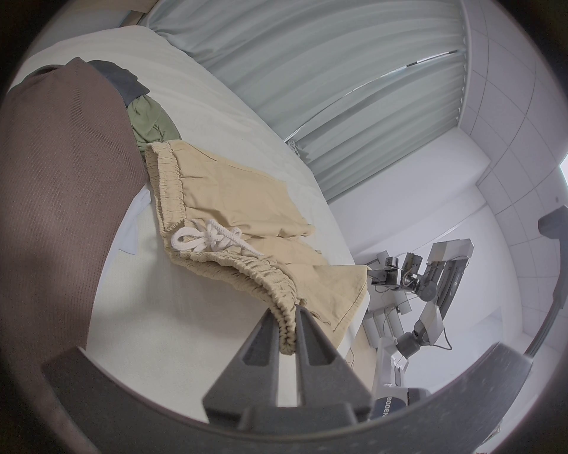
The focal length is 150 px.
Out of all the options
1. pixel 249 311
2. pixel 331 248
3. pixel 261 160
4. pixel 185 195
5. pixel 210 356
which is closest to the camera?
pixel 210 356

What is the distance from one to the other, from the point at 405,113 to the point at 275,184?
6.109ft

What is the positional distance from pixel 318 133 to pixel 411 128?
1.281 meters

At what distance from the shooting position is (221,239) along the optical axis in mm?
155

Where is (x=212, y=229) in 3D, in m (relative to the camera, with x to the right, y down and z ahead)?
(-0.076, 0.002, 0.156)

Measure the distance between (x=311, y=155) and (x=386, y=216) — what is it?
1362 mm

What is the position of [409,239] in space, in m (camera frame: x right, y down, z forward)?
(2.125, 0.208, 2.135)

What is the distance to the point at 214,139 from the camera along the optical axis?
34.1 cm

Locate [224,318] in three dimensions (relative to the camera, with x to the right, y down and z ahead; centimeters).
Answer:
(-7.4, 11.5, 16.9)

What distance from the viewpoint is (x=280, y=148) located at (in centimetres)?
94.7

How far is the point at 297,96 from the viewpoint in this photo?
37.65 inches

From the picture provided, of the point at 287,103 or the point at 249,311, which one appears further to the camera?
the point at 287,103

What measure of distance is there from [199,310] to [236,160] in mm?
363

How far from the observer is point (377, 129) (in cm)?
132.3

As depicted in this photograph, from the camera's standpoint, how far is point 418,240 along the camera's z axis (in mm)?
2060

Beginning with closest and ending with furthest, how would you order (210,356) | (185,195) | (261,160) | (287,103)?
(210,356), (185,195), (261,160), (287,103)

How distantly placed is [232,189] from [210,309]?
0.203 m

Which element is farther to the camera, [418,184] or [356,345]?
[418,184]

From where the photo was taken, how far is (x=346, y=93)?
964mm

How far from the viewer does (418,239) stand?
206.1 cm

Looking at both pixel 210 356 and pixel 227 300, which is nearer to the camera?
pixel 210 356

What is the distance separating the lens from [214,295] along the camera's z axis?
0.573 ft

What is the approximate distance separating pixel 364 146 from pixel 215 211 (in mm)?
1929
